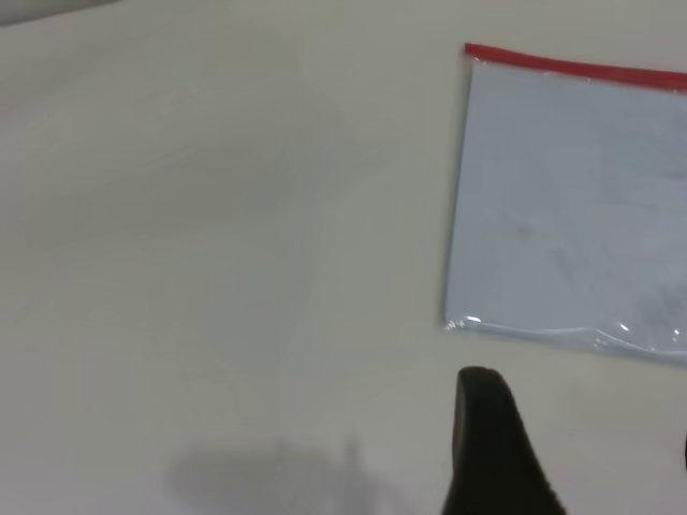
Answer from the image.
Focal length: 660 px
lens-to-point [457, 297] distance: 48.7 cm
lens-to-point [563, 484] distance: 45.2 cm
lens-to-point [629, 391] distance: 47.5 cm
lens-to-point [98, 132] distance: 50.7 cm
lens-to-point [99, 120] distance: 51.1 cm
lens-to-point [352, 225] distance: 49.9 cm
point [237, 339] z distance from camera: 46.4 cm
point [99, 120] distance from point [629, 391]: 44.3 cm
